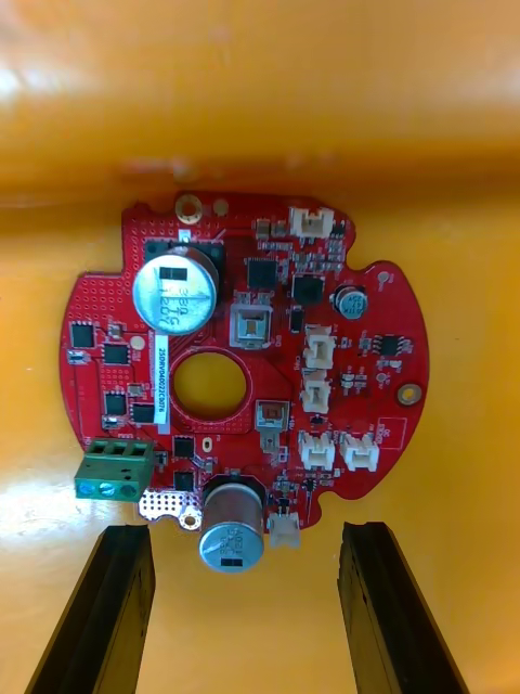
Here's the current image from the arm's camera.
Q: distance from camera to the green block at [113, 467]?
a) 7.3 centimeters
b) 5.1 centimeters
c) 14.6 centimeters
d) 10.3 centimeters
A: d
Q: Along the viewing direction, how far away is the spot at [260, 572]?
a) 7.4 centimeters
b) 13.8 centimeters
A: b
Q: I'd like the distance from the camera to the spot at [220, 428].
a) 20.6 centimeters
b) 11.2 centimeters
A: b
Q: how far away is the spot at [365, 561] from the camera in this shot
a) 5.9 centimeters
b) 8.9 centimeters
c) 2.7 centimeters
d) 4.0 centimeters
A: b
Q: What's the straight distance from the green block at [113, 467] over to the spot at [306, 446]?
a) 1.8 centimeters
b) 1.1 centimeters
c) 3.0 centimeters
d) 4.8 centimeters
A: d
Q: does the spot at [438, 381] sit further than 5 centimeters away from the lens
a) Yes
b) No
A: a
